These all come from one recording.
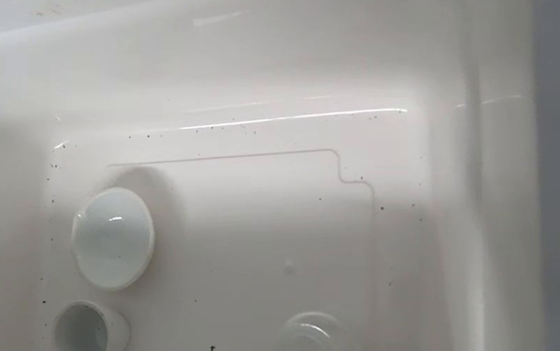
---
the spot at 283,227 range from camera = 297 mm
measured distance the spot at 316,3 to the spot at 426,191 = 125 mm
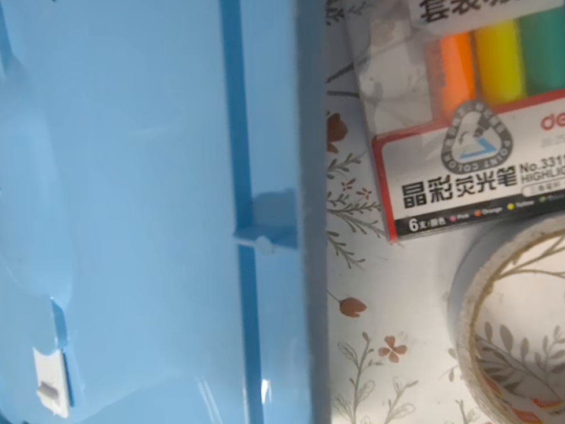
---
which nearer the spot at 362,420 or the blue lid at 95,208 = the blue lid at 95,208
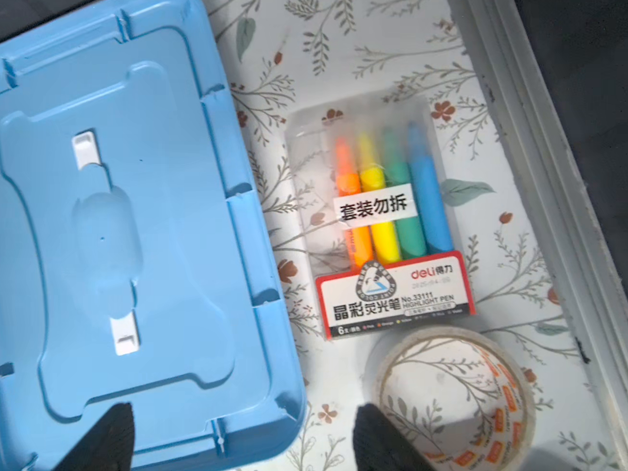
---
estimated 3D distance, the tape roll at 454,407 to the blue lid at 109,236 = 269 mm
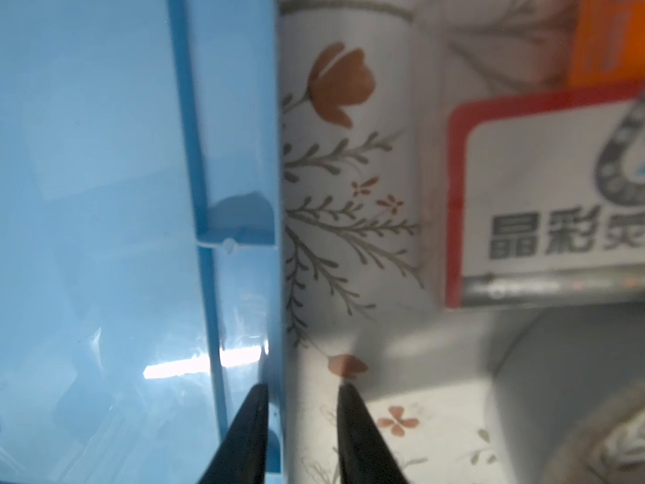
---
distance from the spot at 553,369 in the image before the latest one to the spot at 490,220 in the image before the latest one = 96 mm
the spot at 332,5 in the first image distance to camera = 213 mm
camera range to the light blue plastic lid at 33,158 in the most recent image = 72 mm
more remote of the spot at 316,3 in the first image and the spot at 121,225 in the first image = the spot at 121,225 in the first image
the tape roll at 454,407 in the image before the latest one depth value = 238 mm
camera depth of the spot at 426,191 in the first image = 282 mm
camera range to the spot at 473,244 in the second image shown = 157 mm
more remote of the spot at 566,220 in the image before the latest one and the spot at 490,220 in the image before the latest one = the spot at 566,220 in the image before the latest one
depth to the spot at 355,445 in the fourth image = 74 mm
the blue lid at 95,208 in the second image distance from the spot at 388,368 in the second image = 135 mm
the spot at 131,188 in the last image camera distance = 75 mm
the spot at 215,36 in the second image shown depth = 85 mm
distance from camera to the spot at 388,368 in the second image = 173 mm
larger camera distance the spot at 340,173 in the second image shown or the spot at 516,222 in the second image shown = the spot at 340,173 in the second image shown
